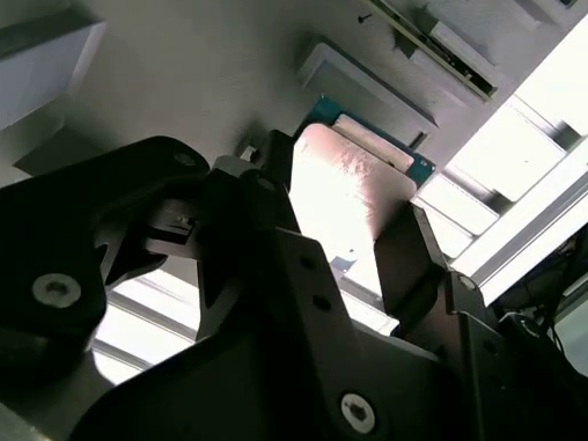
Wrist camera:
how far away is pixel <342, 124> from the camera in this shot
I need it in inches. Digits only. 5.5
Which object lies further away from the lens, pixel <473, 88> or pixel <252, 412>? pixel <473, 88>
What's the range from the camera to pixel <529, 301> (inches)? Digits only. 47.2
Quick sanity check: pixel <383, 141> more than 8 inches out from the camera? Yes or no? No.
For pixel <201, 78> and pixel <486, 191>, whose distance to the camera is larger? pixel <486, 191>
